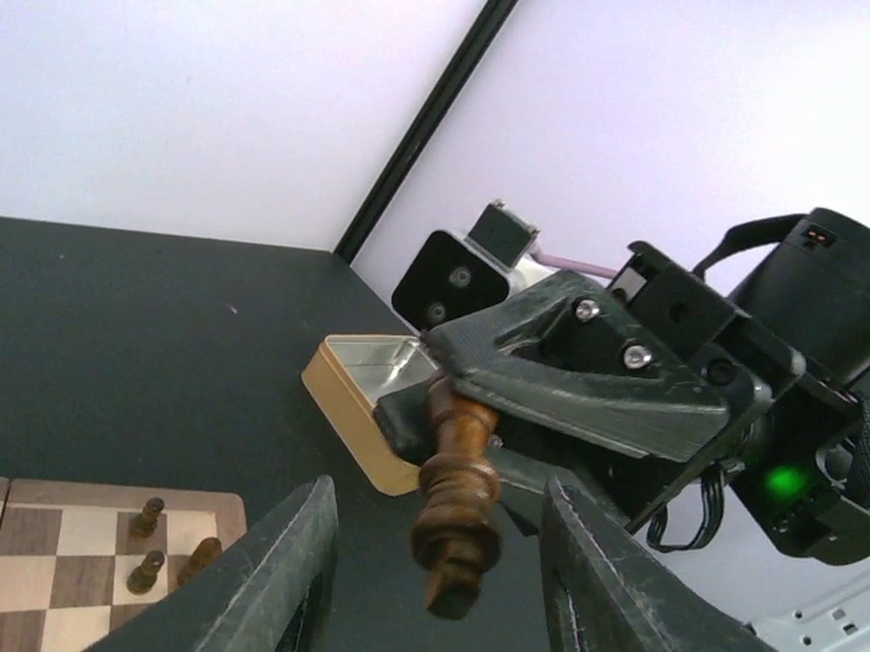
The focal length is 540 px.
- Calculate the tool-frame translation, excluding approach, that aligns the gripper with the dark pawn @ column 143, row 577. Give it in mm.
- 172 mm left, then 189 mm down
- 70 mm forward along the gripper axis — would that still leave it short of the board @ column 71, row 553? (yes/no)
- Yes
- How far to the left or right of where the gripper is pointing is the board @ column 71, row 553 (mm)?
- 214 mm left
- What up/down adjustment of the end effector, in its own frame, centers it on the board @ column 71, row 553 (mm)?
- 177 mm down
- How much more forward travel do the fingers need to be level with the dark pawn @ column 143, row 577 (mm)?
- 138 mm
